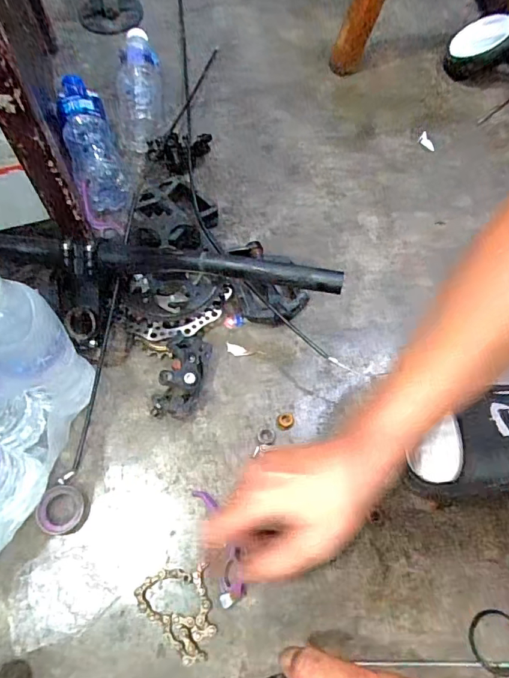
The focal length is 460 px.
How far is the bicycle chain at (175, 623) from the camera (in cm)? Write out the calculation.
Endpoints: (166, 568), (186, 665)
True span ≈ 8.8 cm
Span in pixels = √((186 - 166)² + (665 - 568)²) = 99 px
Distance from the camera = focal length × true span / span in pixels = 460 × 8.8 / 99 = 40.9 cm
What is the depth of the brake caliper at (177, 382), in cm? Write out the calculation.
Endpoints: (195, 336), (172, 417)
True span ≈ 8.9 cm
Span in pixels = √((195 - 172)² + (417 - 336)²) = 84 px
Distance from the camera = focal length × true span / span in pixels = 460 × 8.9 / 84 = 48.7 cm
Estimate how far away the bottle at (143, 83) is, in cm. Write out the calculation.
Endpoints: (135, 27), (144, 153)
True span ≈ 18.2 cm
Span in pixels = √((144 - 135)² + (153 - 27)²) = 126 px
Distance from the camera = focal length × true span / span in pixels = 460 × 18.2 / 126 = 66.4 cm
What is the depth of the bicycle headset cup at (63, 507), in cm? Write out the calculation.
Endpoints: (60, 484), (60, 536)
True span ≈ 4.9 cm
Span in pixels = 536 - 484 = 52 px
Distance from the camera = focal length × true span / span in pixels = 460 × 4.9 / 52 = 43.3 cm
